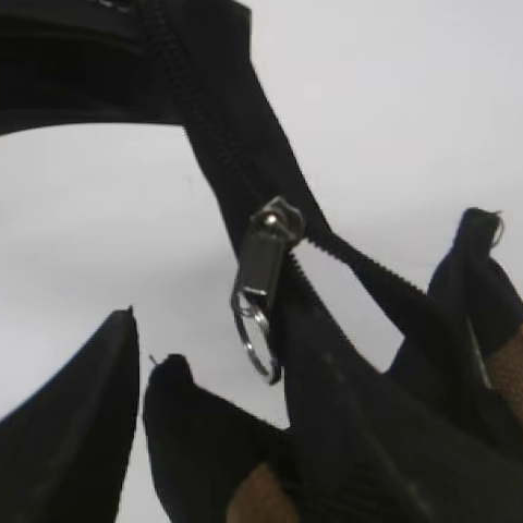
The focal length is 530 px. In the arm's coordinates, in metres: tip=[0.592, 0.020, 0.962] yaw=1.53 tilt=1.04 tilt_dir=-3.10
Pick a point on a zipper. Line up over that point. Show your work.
Zipper: at (263, 286)
Where the gripper would land: (260, 502)
Offset right in the image: about 0.013 m
Offset up in the image: about 0.008 m
Image right, in the arm's axes = (cos(yaw), sin(yaw)) = (cos(1.53), sin(1.53)) = (0.041, 0.999)
Image up, in the arm's axes = (-sin(yaw), cos(yaw)) = (-0.999, 0.041)
Move = offset right * image right + offset up * image up = 0.013 * (0.041, 0.999) + 0.008 * (-0.999, 0.041) = (-0.007, 0.013) m
Target = tip + move = (0.592, 0.020) + (-0.007, 0.013) = (0.585, 0.033) m
Length of the move = sqrt((-0.007)^2 + 0.013^2) = 0.015 m
Already lined up (within 0.02 m)? 0.015 < 0.02, so yes
